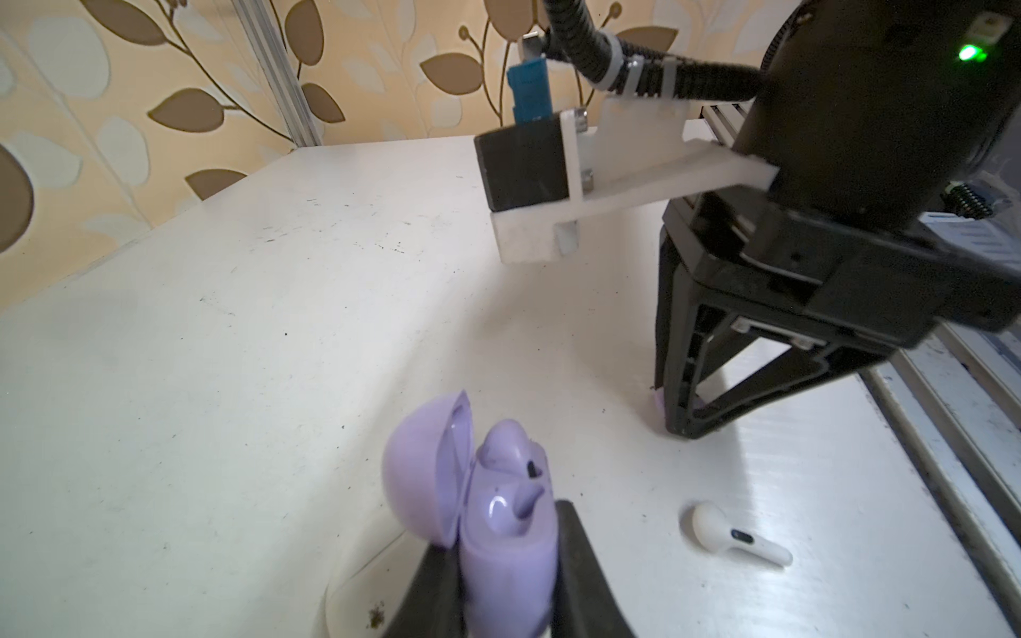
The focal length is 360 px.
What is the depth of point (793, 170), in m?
0.105
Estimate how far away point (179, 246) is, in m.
0.405
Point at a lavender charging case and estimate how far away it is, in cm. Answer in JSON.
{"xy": [462, 495], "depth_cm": 8.7}
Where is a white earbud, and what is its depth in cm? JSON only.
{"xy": [718, 535], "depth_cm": 13.2}
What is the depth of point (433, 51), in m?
0.590
